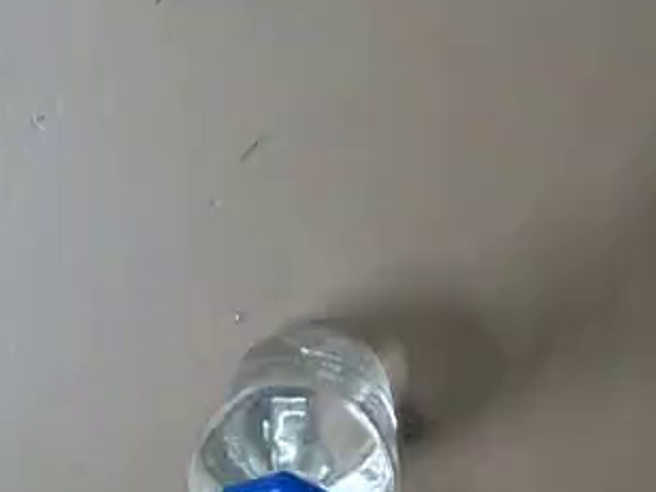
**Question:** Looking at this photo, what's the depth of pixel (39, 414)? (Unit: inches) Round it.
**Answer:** 11

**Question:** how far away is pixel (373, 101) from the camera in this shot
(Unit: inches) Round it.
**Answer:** 10

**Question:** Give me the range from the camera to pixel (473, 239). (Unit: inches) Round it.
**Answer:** 10

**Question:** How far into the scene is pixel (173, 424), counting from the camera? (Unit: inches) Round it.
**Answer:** 11

